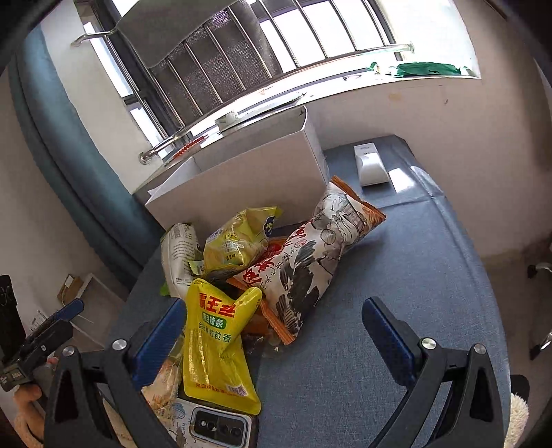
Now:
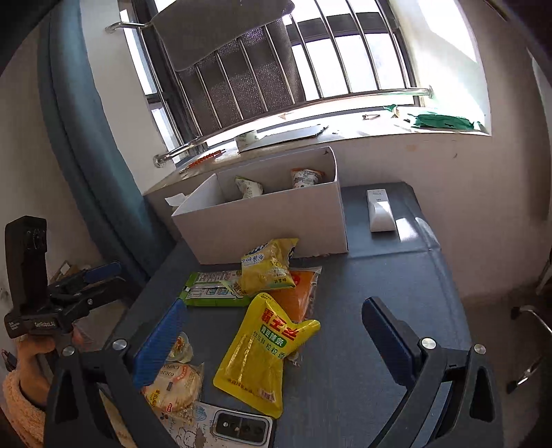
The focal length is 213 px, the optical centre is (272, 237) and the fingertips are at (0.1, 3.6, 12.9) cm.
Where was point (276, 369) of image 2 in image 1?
[236, 358]
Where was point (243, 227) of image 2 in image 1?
[214, 202]
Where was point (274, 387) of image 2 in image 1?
[240, 379]
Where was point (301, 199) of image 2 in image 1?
[271, 156]
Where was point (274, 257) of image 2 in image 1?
[230, 230]
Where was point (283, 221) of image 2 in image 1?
[259, 188]
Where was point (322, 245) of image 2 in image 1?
[305, 208]
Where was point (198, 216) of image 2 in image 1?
[168, 199]
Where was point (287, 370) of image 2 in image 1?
[266, 358]
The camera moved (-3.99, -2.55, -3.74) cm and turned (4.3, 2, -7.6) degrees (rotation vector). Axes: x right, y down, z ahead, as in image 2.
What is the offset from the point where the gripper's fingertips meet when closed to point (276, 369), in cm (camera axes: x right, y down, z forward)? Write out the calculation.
In image 1: (236, 358)
Lens distortion: too large to triangulate
Depth ≈ 18.3 cm
Right of the camera ≈ 0.4 cm
Down from the camera ≈ 13.2 cm
Offset = (right, down, depth) − fingertips = (0.4, 13.2, 18.3) − (0.1, 3.6, 12.9) = (0.3, 9.6, 5.4) cm
Would the fingertips close on that exact spot? no
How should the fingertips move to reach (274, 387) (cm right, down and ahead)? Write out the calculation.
In image 1: (240, 379)
Lens distortion: too large to triangulate
Depth ≈ 17.2 cm
Right of the camera ≈ 0.2 cm
Down from the camera ≈ 14.8 cm
Offset = (right, down, depth) − fingertips = (0.2, 14.8, 17.2) − (0.1, 3.6, 12.9) = (0.1, 11.2, 4.3) cm
Would the fingertips close on that exact spot? no
